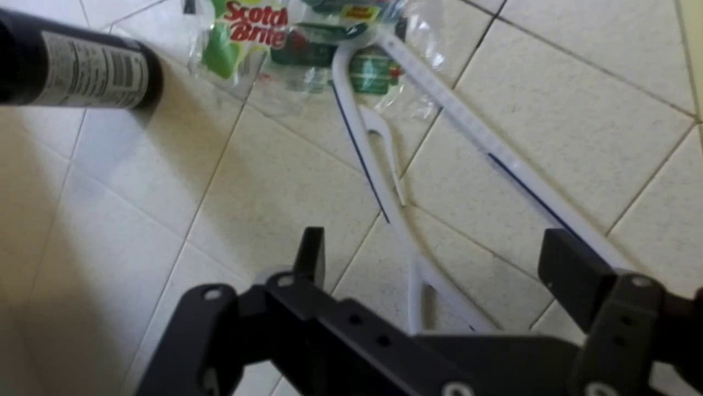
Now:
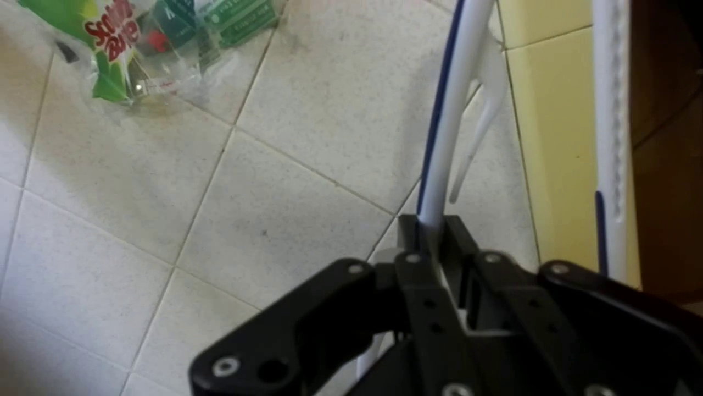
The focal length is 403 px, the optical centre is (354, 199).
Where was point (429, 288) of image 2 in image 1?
on the gripper
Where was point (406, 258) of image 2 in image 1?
on the gripper
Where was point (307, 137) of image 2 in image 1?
[467, 205]
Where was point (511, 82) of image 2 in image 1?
out of view
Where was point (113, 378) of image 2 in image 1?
out of view
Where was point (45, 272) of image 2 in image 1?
hidden
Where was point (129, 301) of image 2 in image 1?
hidden
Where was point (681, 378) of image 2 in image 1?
on the gripper
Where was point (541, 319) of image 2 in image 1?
on the gripper
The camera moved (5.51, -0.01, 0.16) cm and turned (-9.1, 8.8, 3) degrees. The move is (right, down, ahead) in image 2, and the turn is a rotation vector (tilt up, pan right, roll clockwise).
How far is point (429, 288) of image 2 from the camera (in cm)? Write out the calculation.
Match in image 1: it moves with the camera, so can't triangulate
Estimated depth ≈ 10.5 cm
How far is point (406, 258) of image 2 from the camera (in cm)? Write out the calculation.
Match in image 1: it moves with the camera, so can't triangulate
Estimated depth ≈ 12.9 cm
